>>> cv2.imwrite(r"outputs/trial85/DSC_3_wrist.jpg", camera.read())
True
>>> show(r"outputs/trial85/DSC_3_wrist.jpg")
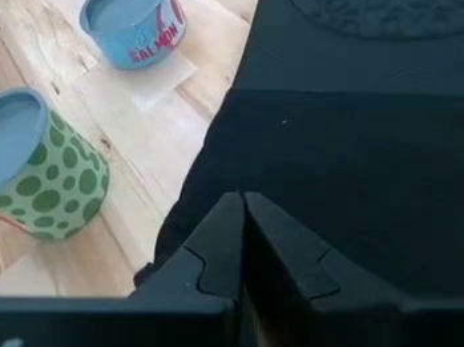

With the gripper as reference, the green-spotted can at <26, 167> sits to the left.
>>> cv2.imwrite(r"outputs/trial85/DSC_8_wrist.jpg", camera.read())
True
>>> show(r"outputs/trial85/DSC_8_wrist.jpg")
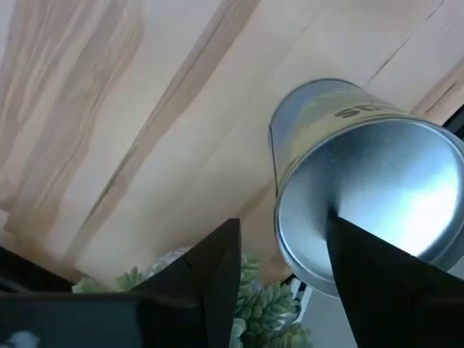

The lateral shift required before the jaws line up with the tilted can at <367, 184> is 27mm to the right.
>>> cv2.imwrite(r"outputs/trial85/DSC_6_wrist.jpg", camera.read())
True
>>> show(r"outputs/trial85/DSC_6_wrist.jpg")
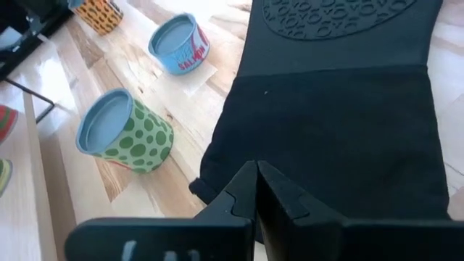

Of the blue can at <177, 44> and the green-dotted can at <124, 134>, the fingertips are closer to the green-dotted can.
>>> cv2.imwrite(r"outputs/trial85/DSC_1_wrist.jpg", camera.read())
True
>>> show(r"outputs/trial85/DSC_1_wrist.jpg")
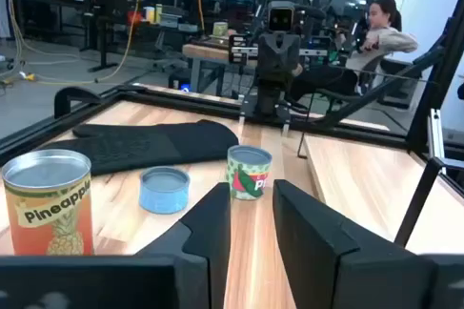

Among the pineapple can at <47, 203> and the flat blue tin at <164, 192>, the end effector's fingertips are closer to the pineapple can.
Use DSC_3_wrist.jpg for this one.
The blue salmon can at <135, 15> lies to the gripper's left.
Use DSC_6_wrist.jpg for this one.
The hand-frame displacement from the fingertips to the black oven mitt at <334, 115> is 57mm to the right, 10mm up and 60mm forward.
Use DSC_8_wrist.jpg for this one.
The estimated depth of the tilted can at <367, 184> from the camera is 102mm.
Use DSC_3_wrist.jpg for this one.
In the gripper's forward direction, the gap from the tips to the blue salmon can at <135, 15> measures 200mm.
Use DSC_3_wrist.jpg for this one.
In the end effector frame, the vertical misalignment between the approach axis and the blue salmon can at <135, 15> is 33mm up.
